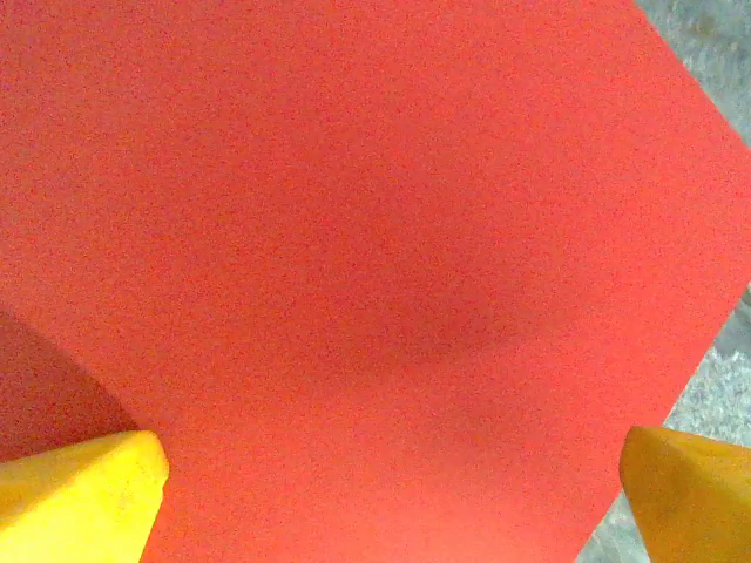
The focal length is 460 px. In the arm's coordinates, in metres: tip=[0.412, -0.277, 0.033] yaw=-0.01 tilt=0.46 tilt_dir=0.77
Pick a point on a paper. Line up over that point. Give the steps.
Paper: at (352, 270)
Where the gripper would land: (364, 422)
Gap right in the image ≈ -0.002 m
Gap up in the image ≈ 0.037 m
Image right, in the arm's axes = (cos(yaw), sin(yaw)) = (cos(-0.01), sin(-0.01)) = (1.000, -0.010)
Image up, in the arm's axes = (-sin(yaw), cos(yaw)) = (0.010, 1.000)
Move = gap right × image right + gap up × image up = -0.002 × (1.000, -0.010) + 0.037 × (0.010, 1.000) = (-0.002, 0.037) m
Target = tip + move = (0.412, -0.277) + (-0.002, 0.037) = (0.410, -0.240) m
Length of the move = √((-0.002)² + 0.037²) = 0.037 m
Lined up before the move (within 0.02 m)? 0.037 ≥ 0.02, so no
